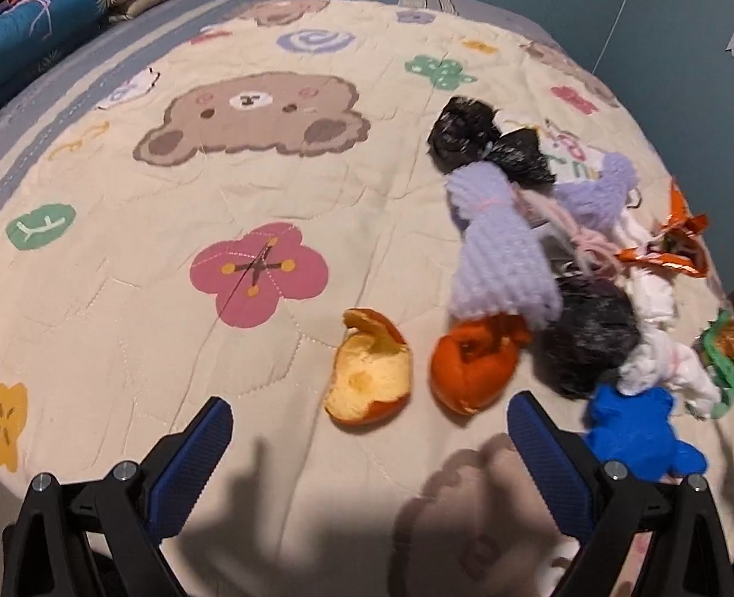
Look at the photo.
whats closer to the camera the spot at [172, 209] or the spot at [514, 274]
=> spot at [514, 274]
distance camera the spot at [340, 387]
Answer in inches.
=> 6.2
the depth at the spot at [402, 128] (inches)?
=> 11.6
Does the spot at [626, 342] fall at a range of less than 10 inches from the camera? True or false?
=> True.
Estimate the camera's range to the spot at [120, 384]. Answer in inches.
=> 5.6
